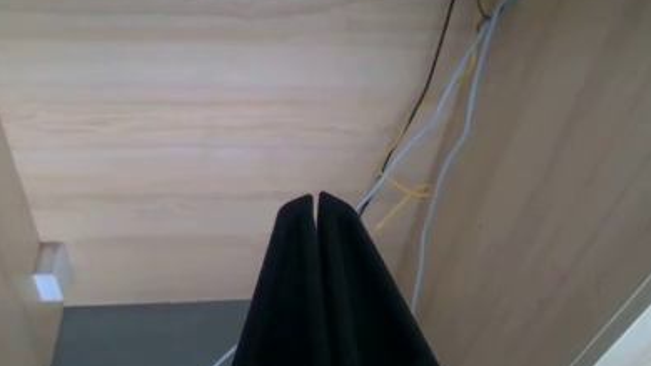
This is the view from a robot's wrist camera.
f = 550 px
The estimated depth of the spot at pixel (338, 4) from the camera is 81.2 centimetres.
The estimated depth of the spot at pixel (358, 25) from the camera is 83.9 centimetres.
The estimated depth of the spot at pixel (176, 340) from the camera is 110.5 centimetres.
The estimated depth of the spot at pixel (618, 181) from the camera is 60.7 centimetres.
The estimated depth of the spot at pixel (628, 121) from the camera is 59.6 centimetres.
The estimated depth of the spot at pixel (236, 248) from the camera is 110.0 centimetres.
